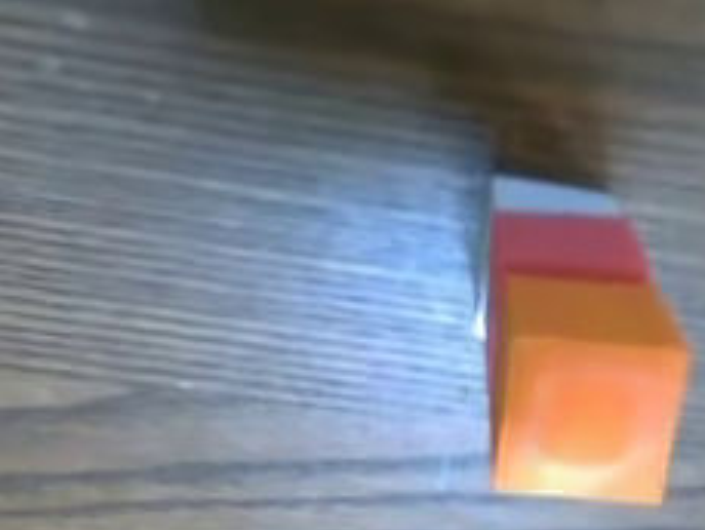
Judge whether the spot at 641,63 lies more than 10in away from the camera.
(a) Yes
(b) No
b
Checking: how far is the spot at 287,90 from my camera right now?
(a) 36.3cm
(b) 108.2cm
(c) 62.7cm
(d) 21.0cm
d
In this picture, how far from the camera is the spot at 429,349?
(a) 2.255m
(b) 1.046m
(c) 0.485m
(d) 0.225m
d
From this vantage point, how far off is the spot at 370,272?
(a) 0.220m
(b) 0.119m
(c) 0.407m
a
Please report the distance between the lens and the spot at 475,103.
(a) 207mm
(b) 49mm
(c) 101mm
a
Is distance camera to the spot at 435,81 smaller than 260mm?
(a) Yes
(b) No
a
